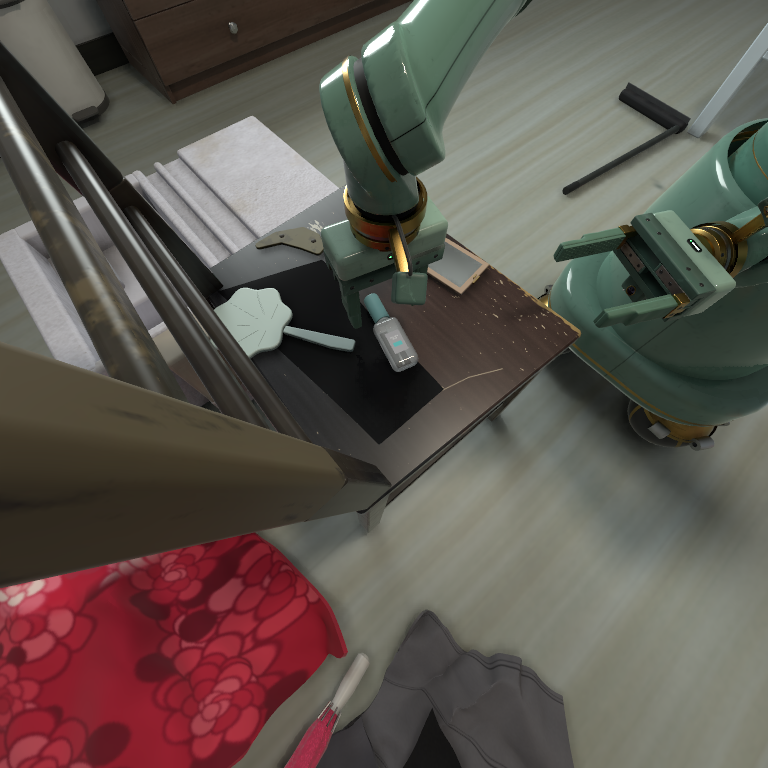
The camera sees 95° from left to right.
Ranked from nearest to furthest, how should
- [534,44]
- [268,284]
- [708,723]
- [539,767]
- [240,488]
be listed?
[240,488]
[268,284]
[539,767]
[708,723]
[534,44]

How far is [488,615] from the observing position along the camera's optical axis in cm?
73.9

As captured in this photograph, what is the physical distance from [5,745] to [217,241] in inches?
35.65

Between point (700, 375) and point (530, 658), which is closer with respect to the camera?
point (700, 375)

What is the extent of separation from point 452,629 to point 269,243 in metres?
0.813

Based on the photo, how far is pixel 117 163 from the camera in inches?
52.34

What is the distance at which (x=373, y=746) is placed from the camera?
646 millimetres

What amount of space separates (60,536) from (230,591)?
0.807 m

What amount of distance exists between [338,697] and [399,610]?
18.0cm

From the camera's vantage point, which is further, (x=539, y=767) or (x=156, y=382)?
(x=539, y=767)

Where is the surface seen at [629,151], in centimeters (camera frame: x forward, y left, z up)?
(130.3, -90.8, 86.0)

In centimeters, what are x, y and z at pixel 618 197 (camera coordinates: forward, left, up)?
(124.2, -82.6, 65.7)

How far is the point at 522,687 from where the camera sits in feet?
2.166

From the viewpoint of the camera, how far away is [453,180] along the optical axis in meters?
1.282

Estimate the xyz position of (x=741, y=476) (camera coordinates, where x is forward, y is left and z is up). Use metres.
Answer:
(0.851, -0.864, -0.223)

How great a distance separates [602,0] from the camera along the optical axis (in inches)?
72.09

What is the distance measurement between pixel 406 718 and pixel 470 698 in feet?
0.411

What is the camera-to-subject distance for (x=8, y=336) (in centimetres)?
102.3

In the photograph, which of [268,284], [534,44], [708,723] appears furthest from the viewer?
[534,44]

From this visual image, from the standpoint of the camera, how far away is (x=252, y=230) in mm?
785

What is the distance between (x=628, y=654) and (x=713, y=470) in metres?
0.479

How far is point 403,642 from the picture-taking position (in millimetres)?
696

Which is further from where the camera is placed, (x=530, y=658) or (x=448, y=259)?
(x=530, y=658)
